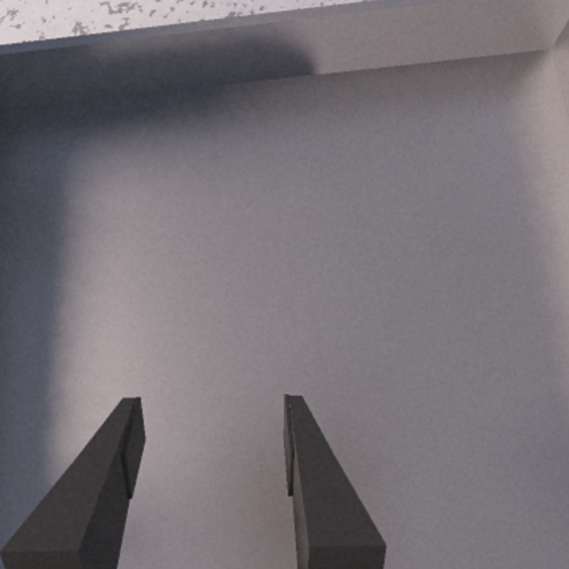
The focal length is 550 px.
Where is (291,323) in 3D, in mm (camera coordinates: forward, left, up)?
(239, -3, -17)

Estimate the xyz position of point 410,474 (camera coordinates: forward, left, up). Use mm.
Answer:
(221, -49, -74)

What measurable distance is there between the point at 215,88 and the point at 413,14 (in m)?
0.098

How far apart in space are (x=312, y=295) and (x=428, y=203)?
2.60 inches

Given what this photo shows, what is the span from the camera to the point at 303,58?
25.6 centimetres

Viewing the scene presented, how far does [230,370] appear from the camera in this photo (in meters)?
0.235

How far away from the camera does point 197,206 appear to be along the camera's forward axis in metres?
0.255

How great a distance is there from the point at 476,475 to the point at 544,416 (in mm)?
35

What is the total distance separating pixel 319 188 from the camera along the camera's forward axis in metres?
0.254

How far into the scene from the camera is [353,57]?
0.258 metres

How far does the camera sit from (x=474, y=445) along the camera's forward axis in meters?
0.223

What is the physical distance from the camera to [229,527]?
220mm

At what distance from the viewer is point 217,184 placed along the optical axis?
0.845 ft

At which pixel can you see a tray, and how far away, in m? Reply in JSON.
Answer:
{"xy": [267, 267], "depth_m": 0.246}
